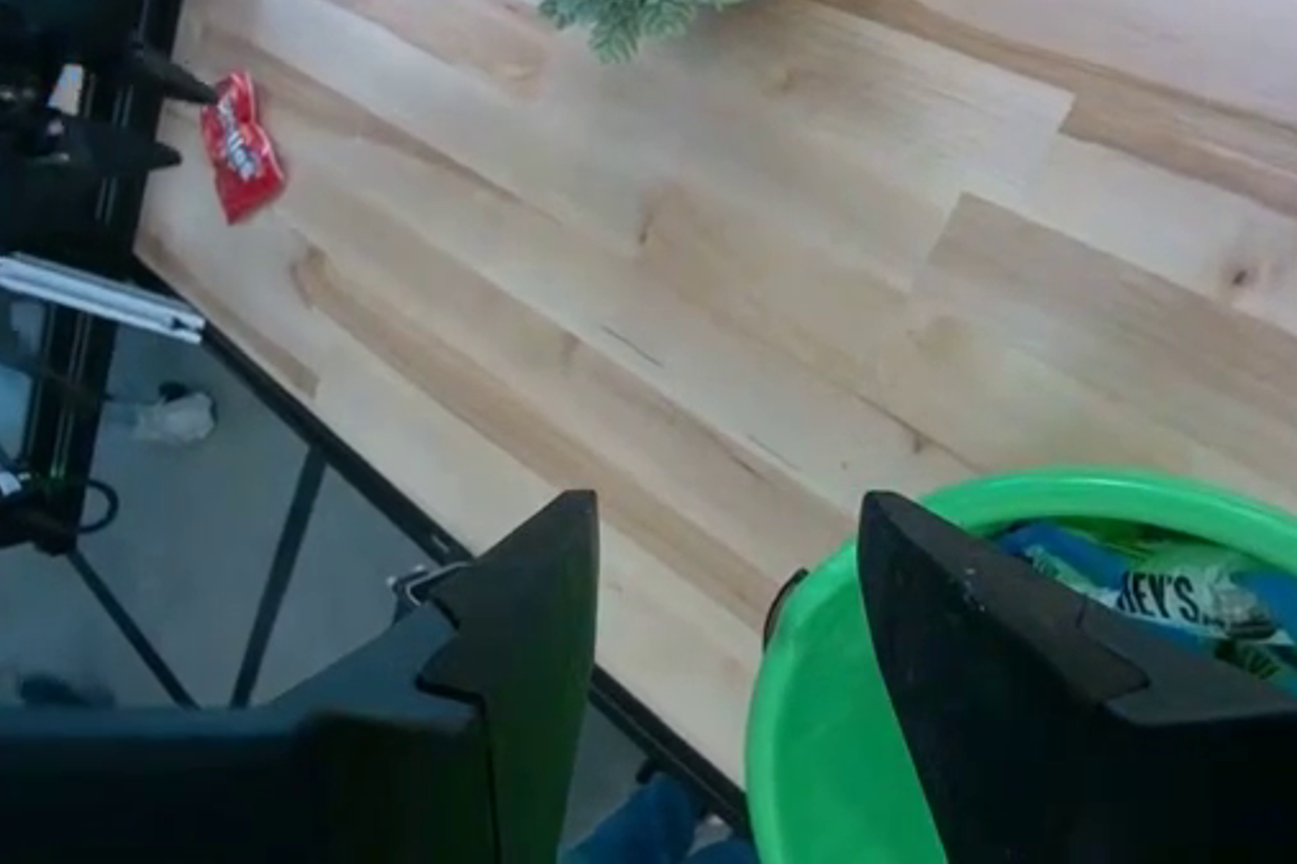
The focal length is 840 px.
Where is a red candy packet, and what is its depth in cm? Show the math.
Position in the image: (242, 149)
Opposite edges: (218, 83), (258, 205)
Size in the image = √((258 - 218)² + (205 - 83)²) = 128 px
True size ≈ 8.6 cm
Distance = focal length · true size / size in the image = 840 · 8.6 / 128 = 56.4 cm
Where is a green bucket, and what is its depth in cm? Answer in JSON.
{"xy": [839, 808], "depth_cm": 24.5}
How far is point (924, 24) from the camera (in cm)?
31.5
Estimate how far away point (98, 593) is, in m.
2.618
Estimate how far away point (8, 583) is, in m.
2.991
